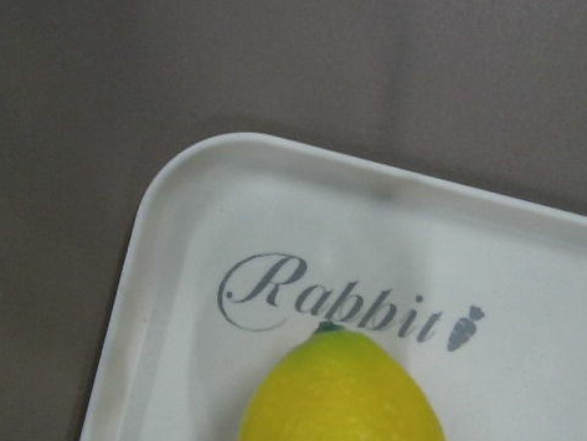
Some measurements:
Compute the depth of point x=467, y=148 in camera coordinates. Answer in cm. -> 19.6
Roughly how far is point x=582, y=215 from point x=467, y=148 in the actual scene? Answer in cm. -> 4.6
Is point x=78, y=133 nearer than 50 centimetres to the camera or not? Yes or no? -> Yes.
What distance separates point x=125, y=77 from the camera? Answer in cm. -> 19.2
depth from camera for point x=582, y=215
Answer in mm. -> 198
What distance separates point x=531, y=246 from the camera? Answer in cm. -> 19.5
